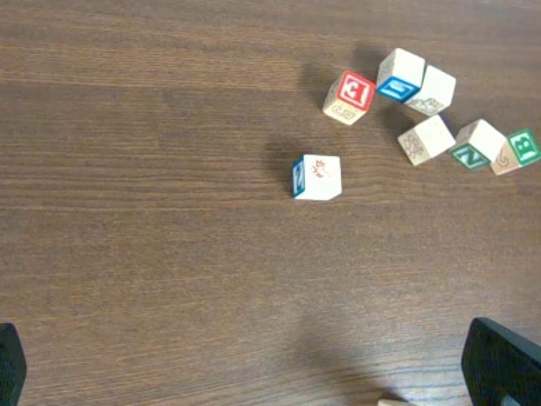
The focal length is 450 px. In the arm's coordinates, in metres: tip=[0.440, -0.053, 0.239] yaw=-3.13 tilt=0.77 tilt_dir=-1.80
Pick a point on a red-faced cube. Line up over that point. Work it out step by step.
Red-faced cube: pixel (351, 91)
Spot straight below the gripper: (168, 327)
Offset right in the picture ~ 0.141 m
Offset up in the picture ~ 0.192 m
Picture right, in the arm's axes = (cos(yaw), sin(yaw)) = (cos(-3.13), sin(-3.13)) = (-1.000, -0.012)
Picture up, in the arm's axes = (-sin(yaw), cos(yaw)) = (0.012, -1.000)
Move = offset right * picture right + offset up * picture up = 0.141 * (-1.000, -0.012) + 0.192 * (0.012, -1.000) = (-0.139, -0.194) m
Goal = tip + move = (0.440, -0.053) + (-0.139, -0.194) = (0.301, -0.247) m
Length of the move = sqrt((-0.139)**2 + (-0.194)**2) = 0.239 m
Lined up to begin with (within 0.02 m)? 0.239 >= 0.02, so no
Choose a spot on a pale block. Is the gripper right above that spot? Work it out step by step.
Pale block: pixel (431, 101)
Spot straight below the gripper: (168, 327)
Offset right in the picture ~ 0.225 m
Offset up in the picture ~ 0.197 m
Picture right, in the arm's axes = (cos(yaw), sin(yaw)) = (cos(-3.13), sin(-3.13)) = (-1.000, -0.012)
Picture up, in the arm's axes = (-sin(yaw), cos(yaw)) = (0.012, -1.000)
Move = offset right * picture right + offset up * picture up = 0.225 * (-1.000, -0.012) + 0.197 * (0.012, -1.000) = (-0.223, -0.200) m
Goal = tip + move = (0.440, -0.053) + (-0.223, -0.200) = (0.217, -0.253) m
Length of the move = sqrt((-0.223)**2 + (-0.200)**2) = 0.300 m
Lined up (within 0.02 m)? 0.300 >= 0.02, so no
